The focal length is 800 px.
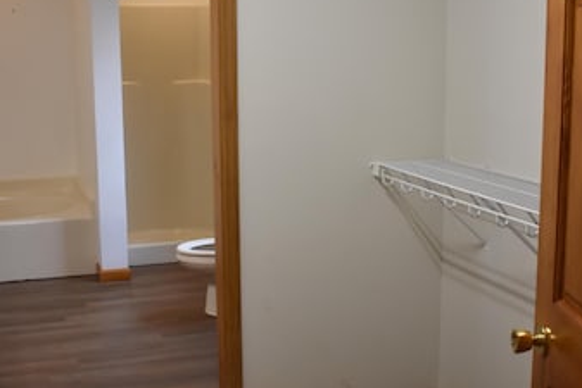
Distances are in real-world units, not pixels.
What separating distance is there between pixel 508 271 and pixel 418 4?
1073 mm

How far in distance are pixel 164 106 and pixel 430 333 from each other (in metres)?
3.21

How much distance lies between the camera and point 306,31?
2940 mm

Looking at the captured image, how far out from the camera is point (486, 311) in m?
3.00

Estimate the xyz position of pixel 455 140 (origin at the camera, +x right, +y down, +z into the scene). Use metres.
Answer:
(0.64, -0.21, 3.12)

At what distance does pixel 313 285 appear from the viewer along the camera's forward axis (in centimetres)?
311

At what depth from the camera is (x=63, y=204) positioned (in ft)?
18.3

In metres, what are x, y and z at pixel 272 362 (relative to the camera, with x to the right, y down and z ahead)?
(-0.07, 0.66, 3.10)

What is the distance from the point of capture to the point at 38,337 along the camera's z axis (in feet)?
13.8

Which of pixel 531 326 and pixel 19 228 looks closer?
pixel 531 326

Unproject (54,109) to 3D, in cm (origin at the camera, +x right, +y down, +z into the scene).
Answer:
(-176, -63, 586)

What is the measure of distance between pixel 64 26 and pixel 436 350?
3.79m

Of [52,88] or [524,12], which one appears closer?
[524,12]

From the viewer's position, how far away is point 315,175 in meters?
3.04

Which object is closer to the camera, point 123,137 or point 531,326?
point 531,326

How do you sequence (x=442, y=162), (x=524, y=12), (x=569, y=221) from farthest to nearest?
1. (x=442, y=162)
2. (x=524, y=12)
3. (x=569, y=221)

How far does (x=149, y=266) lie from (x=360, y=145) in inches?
113

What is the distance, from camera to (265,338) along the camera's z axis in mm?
3075

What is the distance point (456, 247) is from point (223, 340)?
38.4 inches

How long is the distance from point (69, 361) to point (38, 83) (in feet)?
8.41

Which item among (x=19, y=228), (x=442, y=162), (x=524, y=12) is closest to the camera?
(x=524, y=12)

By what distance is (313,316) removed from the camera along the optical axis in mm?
3134

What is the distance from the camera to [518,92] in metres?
2.71
